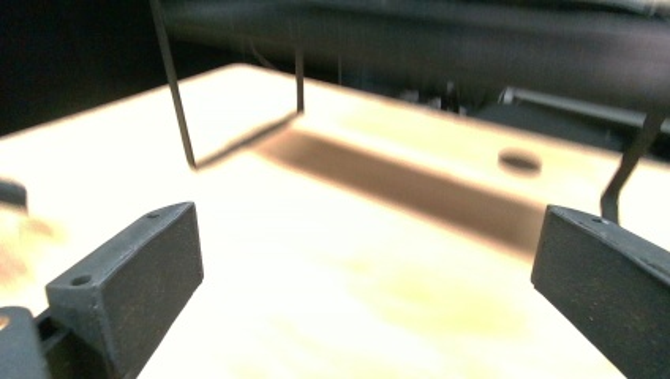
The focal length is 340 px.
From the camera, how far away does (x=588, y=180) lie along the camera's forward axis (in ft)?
1.049

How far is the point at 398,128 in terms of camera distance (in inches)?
15.63

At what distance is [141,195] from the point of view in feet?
0.935

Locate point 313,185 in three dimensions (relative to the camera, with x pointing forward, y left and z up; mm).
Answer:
(302, 18, 3)

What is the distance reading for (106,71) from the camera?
921 millimetres

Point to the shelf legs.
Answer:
(173, 87)

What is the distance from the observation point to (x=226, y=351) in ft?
0.589

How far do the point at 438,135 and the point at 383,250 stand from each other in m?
0.198

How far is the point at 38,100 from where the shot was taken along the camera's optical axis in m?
0.806

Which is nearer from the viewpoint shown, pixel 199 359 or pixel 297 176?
pixel 199 359

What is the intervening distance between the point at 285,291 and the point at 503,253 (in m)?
0.153

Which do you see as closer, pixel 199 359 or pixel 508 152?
pixel 199 359

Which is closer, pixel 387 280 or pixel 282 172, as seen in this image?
pixel 387 280

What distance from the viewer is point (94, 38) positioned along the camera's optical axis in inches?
34.45

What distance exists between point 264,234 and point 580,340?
0.669 feet

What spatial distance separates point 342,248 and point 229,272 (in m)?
0.076

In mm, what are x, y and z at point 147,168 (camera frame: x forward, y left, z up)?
(317, 173, 20)

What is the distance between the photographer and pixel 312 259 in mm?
232
